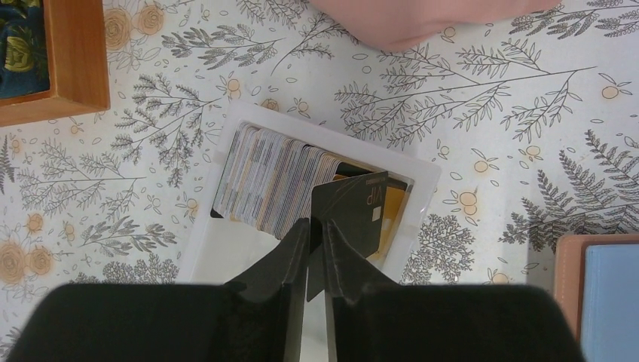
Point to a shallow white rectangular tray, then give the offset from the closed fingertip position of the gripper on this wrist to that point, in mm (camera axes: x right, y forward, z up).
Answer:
(218, 256), offset (-85, 126, -43)

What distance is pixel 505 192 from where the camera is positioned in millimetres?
220

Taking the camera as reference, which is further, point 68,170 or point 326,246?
point 68,170

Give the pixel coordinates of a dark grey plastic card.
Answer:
(353, 207)

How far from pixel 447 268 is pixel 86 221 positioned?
32.8cm

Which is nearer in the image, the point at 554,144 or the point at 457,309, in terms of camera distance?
the point at 457,309

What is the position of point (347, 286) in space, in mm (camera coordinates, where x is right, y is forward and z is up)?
(6, 75, -24)

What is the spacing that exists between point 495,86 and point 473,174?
0.203 ft

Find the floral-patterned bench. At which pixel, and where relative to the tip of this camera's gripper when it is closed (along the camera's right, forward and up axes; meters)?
(490, 113), offset (0.118, 0.072, 0.067)

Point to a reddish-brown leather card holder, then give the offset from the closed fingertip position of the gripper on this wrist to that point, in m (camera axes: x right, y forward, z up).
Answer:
[567,279], offset (0.142, 0.032, -0.035)

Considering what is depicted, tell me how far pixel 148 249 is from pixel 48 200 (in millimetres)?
127

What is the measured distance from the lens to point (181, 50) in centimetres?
27.9

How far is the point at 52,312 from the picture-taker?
0.103ft

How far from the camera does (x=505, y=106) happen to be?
21.9 cm

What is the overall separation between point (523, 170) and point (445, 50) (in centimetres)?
9.9

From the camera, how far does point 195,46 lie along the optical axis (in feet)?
0.906

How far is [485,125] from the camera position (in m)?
0.222

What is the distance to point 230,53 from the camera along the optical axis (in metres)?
0.268

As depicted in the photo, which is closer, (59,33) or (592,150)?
(592,150)

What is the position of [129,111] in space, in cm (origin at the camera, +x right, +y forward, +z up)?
(-17.5, 29.4, 6.7)

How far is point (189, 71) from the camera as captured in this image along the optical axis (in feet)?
0.912
